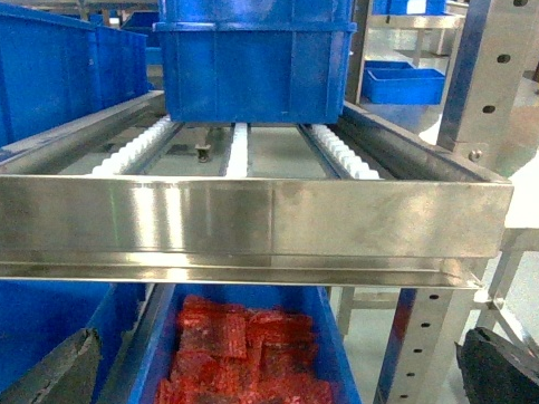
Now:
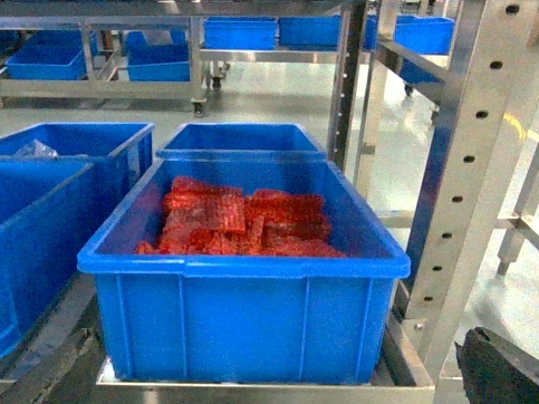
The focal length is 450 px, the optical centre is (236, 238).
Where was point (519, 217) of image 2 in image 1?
[492, 300]
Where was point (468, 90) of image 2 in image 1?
[414, 311]
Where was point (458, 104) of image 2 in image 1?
[408, 316]
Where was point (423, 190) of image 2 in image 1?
[387, 356]
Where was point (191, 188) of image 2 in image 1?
[200, 306]
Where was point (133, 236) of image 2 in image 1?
[155, 379]
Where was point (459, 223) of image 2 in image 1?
[413, 389]
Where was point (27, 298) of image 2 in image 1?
out of view
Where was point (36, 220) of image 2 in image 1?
hidden
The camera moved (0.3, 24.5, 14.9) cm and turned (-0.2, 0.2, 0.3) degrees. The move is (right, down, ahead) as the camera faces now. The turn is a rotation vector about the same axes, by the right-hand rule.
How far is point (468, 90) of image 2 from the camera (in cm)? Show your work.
In image 1: (414, 311)
Lens distortion: small
Without the rotation = (414, 311) rotated by (0.2, -0.2, -0.3) degrees = (412, 308)
Parallax in y = 308 - 90 = 218 px
Pixels from centre = 308 - 238 = 70 px
Depth = (focal length * move down - pixels from centre * move ahead) / parallax = (450 * 24.5 - 70 * 14.9) / 218 = (11025 - 1043) / 218 = 9982 / 218 = 45.8 cm
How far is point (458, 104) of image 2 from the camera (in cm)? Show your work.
In image 1: (408, 316)
Lens distortion: small
Without the rotation = (408, 316) rotated by (0.2, -0.2, -0.3) degrees = (407, 313)
Parallax in y = 313 - 104 = 209 px
Pixels from centre = 313 - 238 = 75 px
Depth = (focal length * move down - pixels from centre * move ahead) / parallax = (450 * 24.5 - 75 * 14.9) / 209 = (11025 - 1117.5) / 209 = 9907.5 / 209 = 47.4 cm
